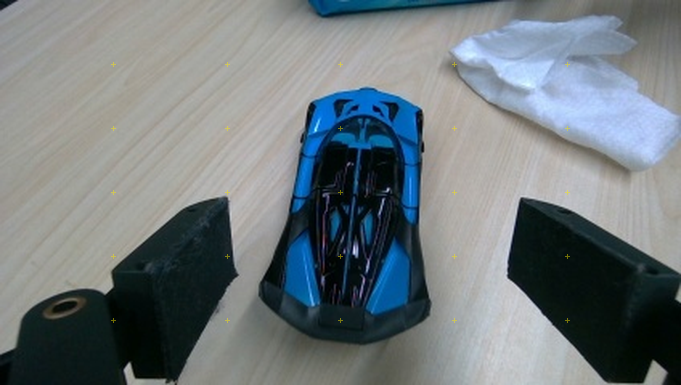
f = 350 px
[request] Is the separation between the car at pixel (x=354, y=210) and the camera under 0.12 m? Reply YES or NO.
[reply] NO.
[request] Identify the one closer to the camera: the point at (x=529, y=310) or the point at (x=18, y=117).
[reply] The point at (x=529, y=310).
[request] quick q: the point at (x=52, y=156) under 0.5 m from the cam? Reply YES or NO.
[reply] YES.
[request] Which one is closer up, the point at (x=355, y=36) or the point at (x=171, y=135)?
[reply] The point at (x=171, y=135).
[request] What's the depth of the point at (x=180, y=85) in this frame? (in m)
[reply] 0.253 m.
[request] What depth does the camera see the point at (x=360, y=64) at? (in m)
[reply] 0.254 m.
